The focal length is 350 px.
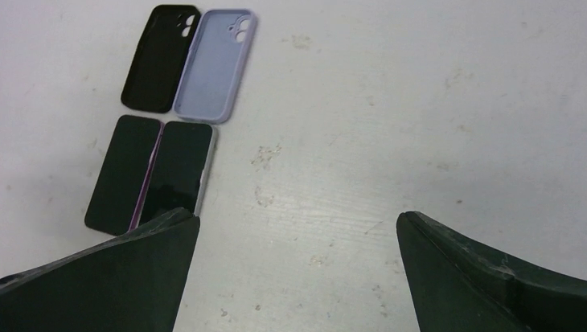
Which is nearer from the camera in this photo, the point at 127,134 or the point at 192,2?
the point at 127,134

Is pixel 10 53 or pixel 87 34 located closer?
pixel 87 34

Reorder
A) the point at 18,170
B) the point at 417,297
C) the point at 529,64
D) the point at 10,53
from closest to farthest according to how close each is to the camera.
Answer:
the point at 417,297
the point at 529,64
the point at 18,170
the point at 10,53

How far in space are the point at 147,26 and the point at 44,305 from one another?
1.630 ft

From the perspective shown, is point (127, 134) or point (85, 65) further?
point (85, 65)

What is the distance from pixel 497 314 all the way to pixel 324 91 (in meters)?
0.338

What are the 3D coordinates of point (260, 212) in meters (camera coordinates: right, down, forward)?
(-0.035, 0.050, 0.373)

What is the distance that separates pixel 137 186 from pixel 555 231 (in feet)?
1.417

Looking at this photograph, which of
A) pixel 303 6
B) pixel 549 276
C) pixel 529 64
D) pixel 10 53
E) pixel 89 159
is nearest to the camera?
pixel 549 276

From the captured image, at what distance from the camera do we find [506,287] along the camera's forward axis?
7.0cm

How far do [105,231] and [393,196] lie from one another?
332mm

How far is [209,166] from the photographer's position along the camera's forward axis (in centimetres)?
40.4

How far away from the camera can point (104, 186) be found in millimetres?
429

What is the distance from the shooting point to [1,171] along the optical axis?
1.622 ft

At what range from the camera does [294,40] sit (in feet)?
1.375

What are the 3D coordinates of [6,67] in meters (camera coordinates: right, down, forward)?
(-0.447, -0.154, 0.551)

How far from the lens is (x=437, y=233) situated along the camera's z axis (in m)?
0.108

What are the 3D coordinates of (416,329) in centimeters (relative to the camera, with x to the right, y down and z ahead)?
(10.9, 14.6, 30.3)

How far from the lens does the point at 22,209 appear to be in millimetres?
466

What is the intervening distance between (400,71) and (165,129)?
280 mm

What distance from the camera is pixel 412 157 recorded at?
34.5 cm

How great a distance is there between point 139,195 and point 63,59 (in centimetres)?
27.1

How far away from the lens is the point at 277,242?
0.360 meters
